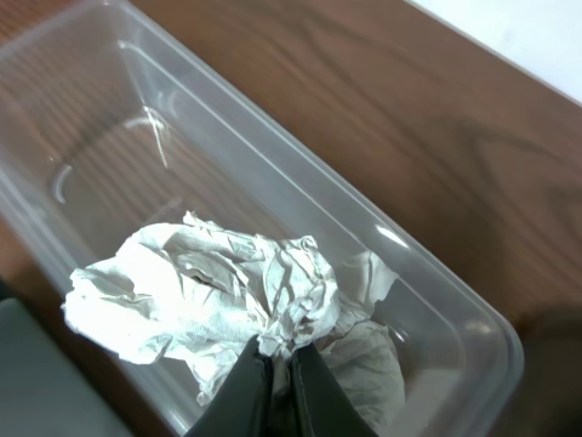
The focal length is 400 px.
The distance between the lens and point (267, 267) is 8.9cm.
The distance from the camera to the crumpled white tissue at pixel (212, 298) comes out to 8.7cm.
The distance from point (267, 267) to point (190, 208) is 22.0cm.
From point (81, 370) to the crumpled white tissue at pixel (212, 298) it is 21.5cm.
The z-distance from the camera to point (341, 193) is 20.3cm.
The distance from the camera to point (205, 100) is 24.9cm.
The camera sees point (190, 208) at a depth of 29.7cm.
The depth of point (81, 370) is 24.8cm.
